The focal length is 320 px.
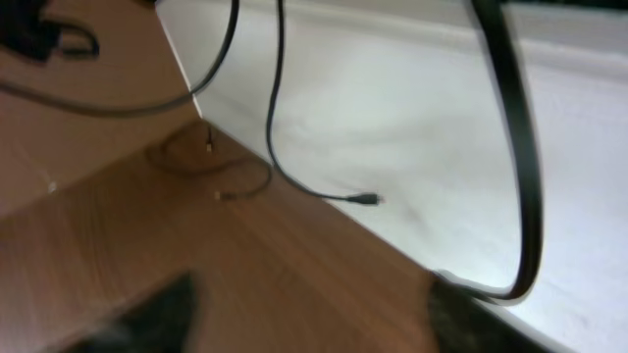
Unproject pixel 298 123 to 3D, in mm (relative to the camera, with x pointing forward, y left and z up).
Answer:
(585, 23, 96)

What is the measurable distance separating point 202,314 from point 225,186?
0.30 meters

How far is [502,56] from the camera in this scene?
0.896 feet

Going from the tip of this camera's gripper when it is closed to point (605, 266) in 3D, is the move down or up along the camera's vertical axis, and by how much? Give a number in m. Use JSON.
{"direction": "down", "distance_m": 0.053}

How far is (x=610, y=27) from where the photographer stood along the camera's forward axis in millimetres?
220

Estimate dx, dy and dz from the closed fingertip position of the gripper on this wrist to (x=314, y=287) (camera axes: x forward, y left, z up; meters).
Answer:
(0.434, -0.006, -0.152)

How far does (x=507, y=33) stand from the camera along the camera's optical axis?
26.3 centimetres

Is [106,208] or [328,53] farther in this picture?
[106,208]

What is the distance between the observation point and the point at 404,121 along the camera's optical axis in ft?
1.29

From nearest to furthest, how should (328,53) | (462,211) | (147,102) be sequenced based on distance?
(462,211), (328,53), (147,102)

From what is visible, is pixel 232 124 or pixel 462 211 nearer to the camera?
pixel 462 211

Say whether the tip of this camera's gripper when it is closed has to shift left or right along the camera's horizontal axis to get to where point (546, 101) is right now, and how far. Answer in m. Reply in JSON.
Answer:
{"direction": "right", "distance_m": 0.199}

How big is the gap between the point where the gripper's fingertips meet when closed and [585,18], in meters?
0.28

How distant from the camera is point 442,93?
1.101ft

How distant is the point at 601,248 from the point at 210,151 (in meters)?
0.79

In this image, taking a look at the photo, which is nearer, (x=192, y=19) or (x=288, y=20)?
(x=288, y=20)

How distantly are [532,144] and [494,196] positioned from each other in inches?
3.22

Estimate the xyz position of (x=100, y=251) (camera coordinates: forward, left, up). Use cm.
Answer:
(64.1, 42.8, -15.5)

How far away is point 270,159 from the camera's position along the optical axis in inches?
30.46

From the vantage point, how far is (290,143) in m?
0.65

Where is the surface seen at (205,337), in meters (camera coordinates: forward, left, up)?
(0.487, 0.163, -0.251)

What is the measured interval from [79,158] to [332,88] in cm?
73.1

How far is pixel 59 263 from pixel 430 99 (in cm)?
74.1

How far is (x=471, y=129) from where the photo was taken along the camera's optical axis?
333mm

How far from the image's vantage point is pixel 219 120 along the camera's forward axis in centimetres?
89.7

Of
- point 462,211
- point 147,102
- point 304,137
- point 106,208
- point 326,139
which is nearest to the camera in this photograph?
point 462,211

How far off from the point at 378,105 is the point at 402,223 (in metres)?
0.20
